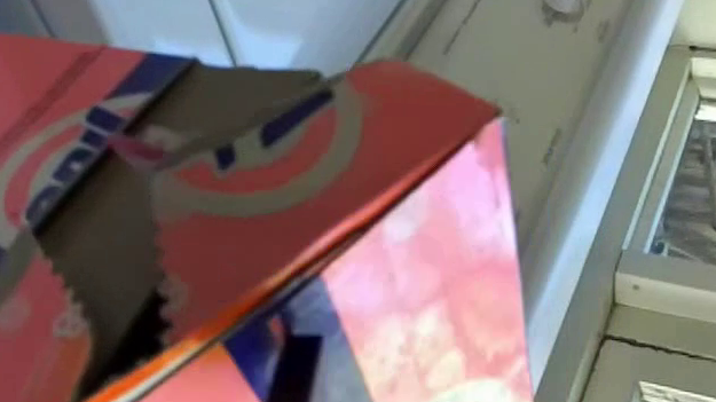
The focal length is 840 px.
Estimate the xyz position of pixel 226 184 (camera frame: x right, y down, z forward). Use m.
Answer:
(-0.024, -0.003, 0.158)

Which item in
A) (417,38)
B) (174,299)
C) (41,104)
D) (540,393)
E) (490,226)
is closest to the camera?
(174,299)

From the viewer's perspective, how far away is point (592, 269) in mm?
880

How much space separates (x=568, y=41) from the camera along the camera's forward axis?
0.768m

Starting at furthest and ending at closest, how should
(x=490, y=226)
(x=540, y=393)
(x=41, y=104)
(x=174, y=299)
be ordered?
(x=540, y=393) > (x=41, y=104) > (x=490, y=226) > (x=174, y=299)

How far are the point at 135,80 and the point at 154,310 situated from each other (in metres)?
0.077

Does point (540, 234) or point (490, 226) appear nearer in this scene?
point (490, 226)

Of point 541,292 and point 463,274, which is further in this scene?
point 541,292

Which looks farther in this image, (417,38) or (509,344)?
(417,38)

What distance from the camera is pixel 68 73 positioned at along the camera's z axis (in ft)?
0.685

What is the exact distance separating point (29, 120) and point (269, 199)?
0.248 ft

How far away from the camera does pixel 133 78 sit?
20.1 centimetres

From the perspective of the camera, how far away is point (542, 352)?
60.7 centimetres

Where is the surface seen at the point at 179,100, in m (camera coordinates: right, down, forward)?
(-0.040, -0.022, 0.192)

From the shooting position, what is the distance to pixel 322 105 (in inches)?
6.60

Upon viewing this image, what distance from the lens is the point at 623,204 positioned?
0.944m

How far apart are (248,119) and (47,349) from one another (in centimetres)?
6.2

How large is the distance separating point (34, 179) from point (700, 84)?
108.5 centimetres

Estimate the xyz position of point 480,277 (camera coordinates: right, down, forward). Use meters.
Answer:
(0.026, 0.017, 0.179)

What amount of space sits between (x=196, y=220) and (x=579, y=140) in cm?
58.7

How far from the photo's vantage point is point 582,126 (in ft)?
2.329

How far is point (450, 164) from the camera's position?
0.504 ft
